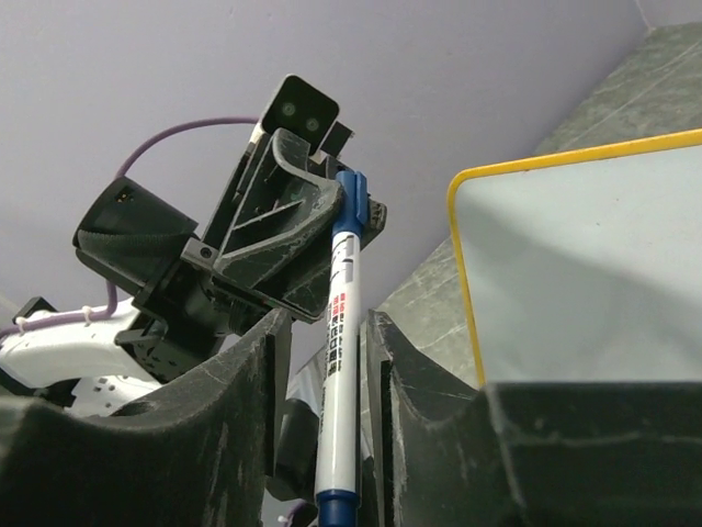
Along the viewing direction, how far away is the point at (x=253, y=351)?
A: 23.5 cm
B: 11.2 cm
B
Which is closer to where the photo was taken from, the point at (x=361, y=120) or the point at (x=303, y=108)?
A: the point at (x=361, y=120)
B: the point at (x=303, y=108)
B
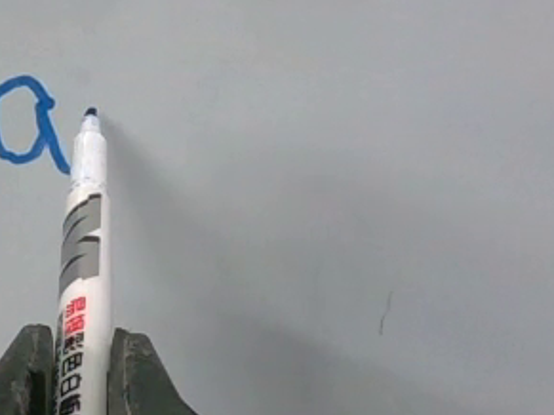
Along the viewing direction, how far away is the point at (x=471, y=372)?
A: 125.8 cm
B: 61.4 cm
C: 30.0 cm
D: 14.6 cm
C
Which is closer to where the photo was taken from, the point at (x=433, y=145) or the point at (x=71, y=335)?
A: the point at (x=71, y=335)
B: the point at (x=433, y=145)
A
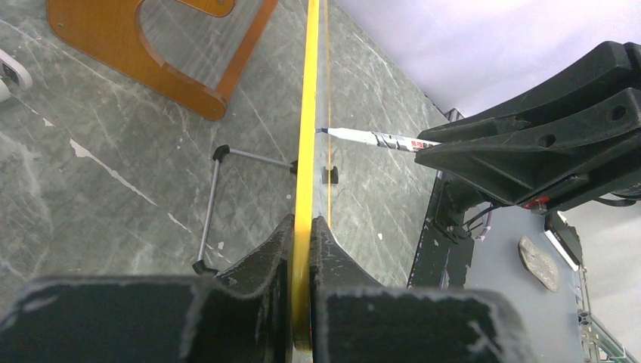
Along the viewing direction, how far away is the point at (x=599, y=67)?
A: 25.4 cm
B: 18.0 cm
B
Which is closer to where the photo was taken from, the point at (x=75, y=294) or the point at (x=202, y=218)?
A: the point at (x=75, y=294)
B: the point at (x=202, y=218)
A
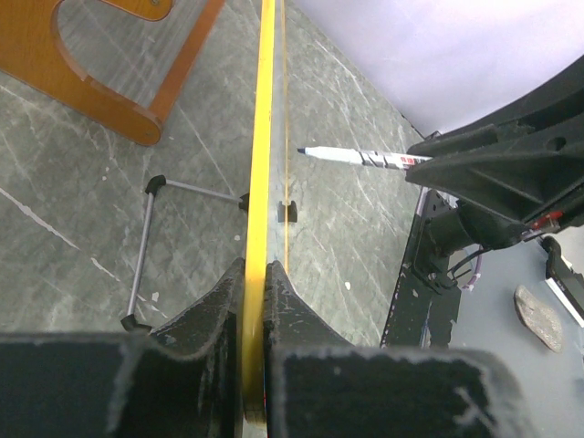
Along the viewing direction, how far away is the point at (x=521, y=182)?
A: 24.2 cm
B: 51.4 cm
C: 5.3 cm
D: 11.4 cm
A
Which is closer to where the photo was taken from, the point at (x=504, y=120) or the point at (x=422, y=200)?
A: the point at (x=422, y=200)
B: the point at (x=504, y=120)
B
